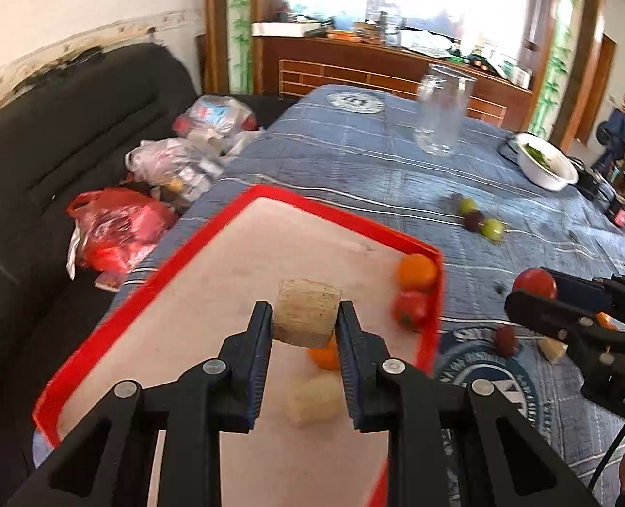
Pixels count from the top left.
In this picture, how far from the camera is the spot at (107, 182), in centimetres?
72.2
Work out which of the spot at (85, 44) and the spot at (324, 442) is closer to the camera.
spot at (324, 442)
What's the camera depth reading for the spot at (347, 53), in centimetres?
97.5
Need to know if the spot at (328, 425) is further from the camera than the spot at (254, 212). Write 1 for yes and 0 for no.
0
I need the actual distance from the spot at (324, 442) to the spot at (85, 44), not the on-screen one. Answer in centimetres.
134.2
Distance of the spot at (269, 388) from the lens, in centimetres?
18.7
